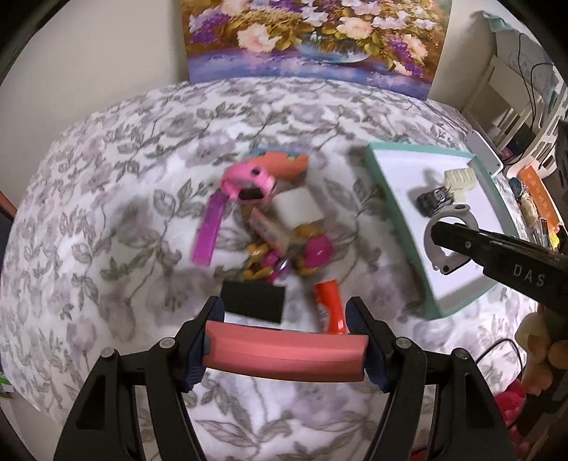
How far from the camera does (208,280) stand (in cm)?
20.0

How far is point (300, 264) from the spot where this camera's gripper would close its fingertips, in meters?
0.063

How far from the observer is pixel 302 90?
34.3 cm

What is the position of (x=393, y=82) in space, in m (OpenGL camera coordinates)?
(0.266, 0.389, -0.366)

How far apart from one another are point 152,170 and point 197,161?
63 millimetres

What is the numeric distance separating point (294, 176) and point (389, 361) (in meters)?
0.215

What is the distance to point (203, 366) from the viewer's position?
7.5 cm

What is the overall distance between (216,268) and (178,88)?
0.424m

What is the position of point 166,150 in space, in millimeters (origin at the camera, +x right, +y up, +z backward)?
(-171, 137, -267)

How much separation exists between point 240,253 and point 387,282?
0.505ft

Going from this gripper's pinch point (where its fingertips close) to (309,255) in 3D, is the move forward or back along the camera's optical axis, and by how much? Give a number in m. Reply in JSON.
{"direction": "forward", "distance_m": 0.051}

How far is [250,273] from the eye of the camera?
0.186m

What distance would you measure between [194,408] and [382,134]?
1.458ft

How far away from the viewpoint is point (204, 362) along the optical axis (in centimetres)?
7.4

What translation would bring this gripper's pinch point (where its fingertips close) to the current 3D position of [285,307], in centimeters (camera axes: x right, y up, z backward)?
(0.2, -2.4, -6.4)

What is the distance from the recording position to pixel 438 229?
130mm

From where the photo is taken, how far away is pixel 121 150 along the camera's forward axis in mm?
270

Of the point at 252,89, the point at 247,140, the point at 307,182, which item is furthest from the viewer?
the point at 252,89

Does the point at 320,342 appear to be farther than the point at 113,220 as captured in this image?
No

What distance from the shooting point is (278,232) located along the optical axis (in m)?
0.176

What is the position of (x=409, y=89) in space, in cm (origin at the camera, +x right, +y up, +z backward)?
(31.7, 38.7, -37.5)

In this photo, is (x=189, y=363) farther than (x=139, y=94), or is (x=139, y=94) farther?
(x=139, y=94)

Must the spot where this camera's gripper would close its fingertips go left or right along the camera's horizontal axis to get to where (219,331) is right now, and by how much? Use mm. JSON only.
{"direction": "left", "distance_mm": 24}

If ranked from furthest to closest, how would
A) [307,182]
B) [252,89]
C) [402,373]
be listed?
[252,89] → [307,182] → [402,373]

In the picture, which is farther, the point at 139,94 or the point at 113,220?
the point at 139,94

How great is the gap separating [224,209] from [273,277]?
0.095m

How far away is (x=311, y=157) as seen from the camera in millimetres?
267
